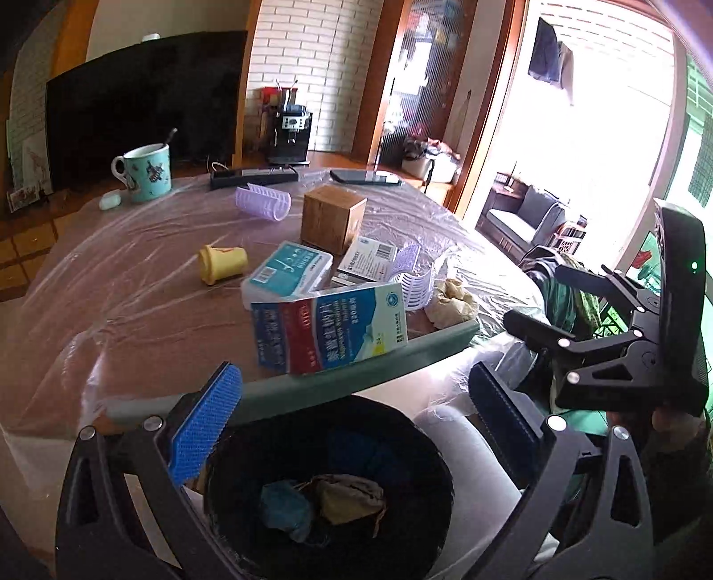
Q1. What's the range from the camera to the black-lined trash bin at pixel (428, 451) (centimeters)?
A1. 24.4 centimeters

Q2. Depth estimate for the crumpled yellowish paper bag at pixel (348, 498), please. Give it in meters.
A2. 0.286 meters

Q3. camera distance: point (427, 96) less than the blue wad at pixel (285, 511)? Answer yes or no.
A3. no

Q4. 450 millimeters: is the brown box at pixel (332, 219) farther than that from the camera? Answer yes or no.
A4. no

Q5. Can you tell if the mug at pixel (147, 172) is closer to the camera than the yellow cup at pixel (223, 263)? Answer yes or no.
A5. no

